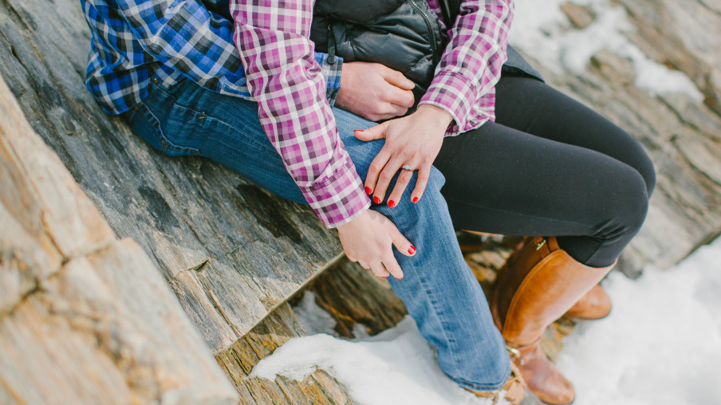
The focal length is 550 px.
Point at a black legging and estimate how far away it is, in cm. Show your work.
Location: (549, 174)
Edges: (444, 141), (647, 205)
Apparent size = √((647 - 444)² + (205 - 141)²) = 213 px
Actual size ≈ 39.2 cm
Depth = focal length × actual size / apparent size = 550 × 39.2 / 213 = 101.2 cm
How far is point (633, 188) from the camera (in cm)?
102.3
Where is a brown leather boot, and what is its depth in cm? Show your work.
Location: (538, 308)
Edges: (537, 395), (543, 239)
Apparent size = √((543 - 537)² + (395 - 239)²) = 156 px
Actual size ≈ 34.1 cm
Depth = focal length × actual size / apparent size = 550 × 34.1 / 156 = 120.2 cm
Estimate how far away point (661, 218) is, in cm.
160.3
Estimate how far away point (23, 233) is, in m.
0.592
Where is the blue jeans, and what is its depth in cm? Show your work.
Location: (419, 221)
Edges: (151, 84), (507, 355)
Apparent size = √((507 - 151)² + (355 - 84)²) = 447 px
Actual size ≈ 78.6 cm
Depth = focal length × actual size / apparent size = 550 × 78.6 / 447 = 96.7 cm
